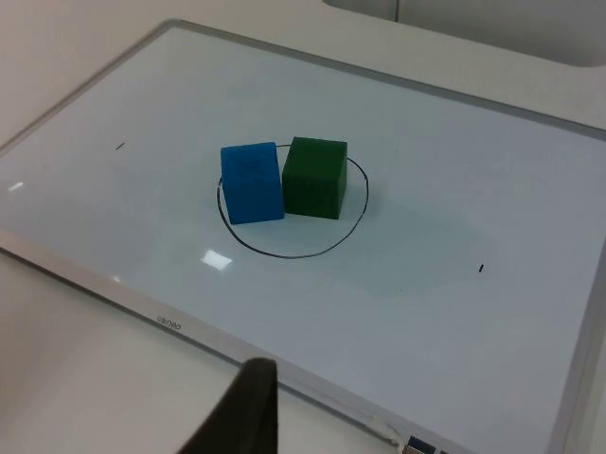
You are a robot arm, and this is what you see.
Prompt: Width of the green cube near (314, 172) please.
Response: about 5.8 centimetres

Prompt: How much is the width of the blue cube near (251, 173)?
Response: about 4.8 centimetres

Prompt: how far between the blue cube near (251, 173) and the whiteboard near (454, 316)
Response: about 20.1 centimetres

